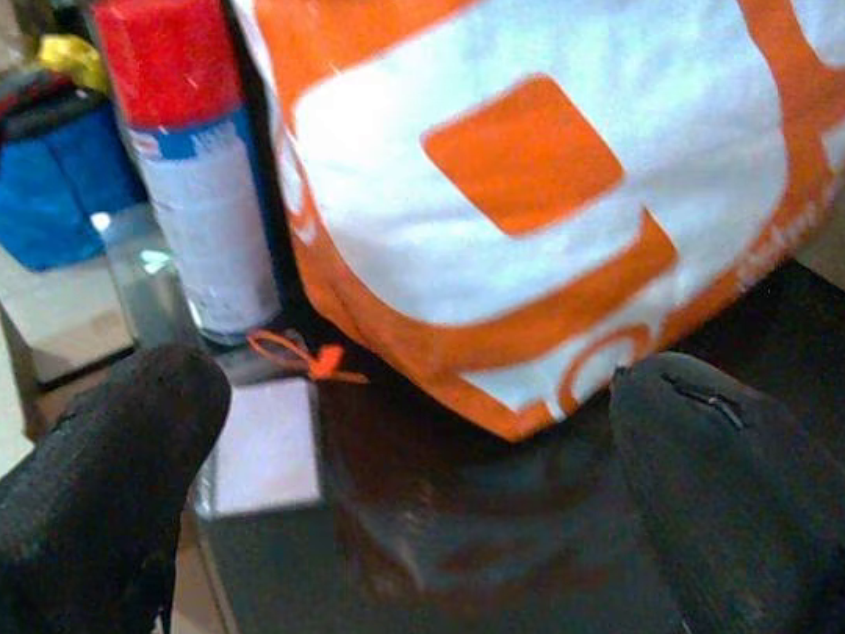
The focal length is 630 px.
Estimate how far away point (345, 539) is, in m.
0.319
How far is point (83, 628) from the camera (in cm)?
6.2
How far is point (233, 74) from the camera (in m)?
0.290
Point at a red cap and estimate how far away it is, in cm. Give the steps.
Position in the image: (165, 36)
Edge pixels: (107, 67), (229, 38)
Size in pixels = √((229 − 107)² + (67 − 38)²) = 125 px
Actual size ≈ 5.6 cm
Depth = focal length × actual size / size in pixels = 630 × 5.6 / 125 = 28.2 cm
